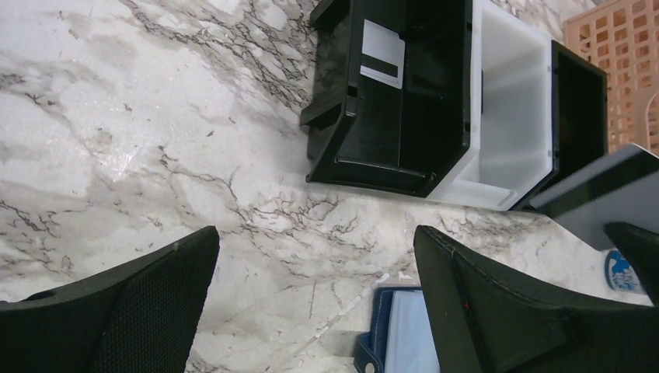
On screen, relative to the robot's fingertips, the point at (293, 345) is lower.
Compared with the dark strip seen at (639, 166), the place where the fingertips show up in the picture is lower.
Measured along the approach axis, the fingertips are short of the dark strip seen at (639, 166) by 3.1 centimeters.
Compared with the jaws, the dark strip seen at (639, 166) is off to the right.
